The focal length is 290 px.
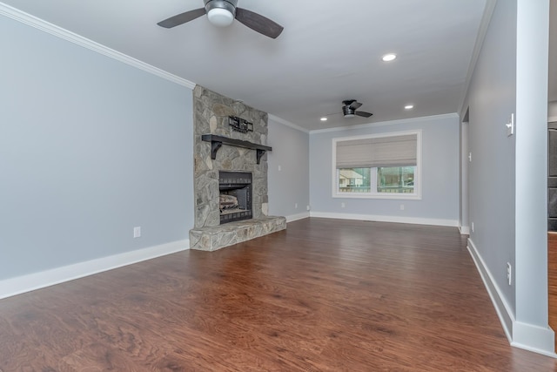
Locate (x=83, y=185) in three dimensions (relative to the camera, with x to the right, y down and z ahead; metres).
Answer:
(-1.94, -0.01, 2.87)

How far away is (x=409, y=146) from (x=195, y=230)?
4.79m

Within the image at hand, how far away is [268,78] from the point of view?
384cm

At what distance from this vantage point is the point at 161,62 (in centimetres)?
336

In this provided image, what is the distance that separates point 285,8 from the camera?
231cm

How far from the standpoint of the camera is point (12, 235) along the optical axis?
2398mm

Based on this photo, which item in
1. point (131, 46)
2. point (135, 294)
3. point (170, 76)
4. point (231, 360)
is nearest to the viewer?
point (231, 360)

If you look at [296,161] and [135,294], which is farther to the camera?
[296,161]

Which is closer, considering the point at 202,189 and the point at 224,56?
the point at 224,56

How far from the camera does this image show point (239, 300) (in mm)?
2275

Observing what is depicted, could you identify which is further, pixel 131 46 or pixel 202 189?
pixel 202 189

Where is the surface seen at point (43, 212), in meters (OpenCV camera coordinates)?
(-2.10, 0.23, 2.58)

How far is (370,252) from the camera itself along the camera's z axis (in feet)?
12.3

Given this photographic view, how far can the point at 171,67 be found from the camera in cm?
351

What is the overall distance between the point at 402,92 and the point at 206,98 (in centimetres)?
297

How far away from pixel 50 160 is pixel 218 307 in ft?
6.71

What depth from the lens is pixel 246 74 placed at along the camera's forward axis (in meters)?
3.70

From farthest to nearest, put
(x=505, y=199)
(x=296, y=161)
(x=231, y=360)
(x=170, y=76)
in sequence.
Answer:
(x=296, y=161)
(x=170, y=76)
(x=505, y=199)
(x=231, y=360)

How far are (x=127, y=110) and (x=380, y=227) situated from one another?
186 inches

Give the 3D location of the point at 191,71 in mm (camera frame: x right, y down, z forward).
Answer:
(-1094, -1437, 3613)

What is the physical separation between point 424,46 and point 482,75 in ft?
2.07

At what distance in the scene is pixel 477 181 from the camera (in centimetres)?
302

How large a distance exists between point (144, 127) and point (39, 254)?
66.2 inches
